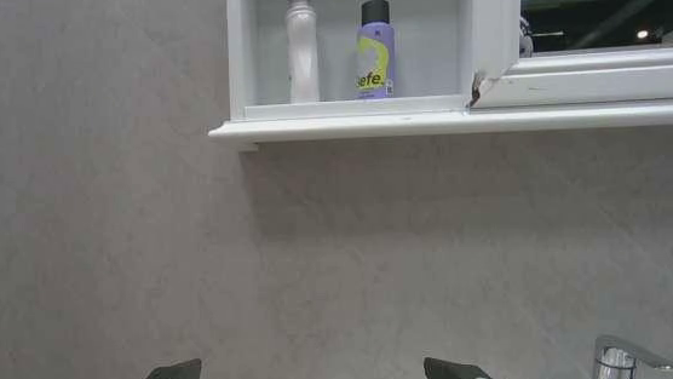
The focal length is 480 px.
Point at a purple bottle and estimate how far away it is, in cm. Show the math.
Pixel: (377, 34)
Opposite edges: (375, 0), (375, 97)
Apparent size = 97 - 0 = 97 px
Real size: about 10.8 cm
Depth = focal length * real size / apparent size = 480 * 10.8 / 97 = 53.4 cm
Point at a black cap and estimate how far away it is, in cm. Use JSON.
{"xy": [377, 9], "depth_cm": 53.2}
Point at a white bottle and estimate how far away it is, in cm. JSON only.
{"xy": [302, 16], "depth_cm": 54.8}
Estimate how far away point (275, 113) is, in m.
0.553
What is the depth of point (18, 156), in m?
0.688
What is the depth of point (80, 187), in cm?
68.1
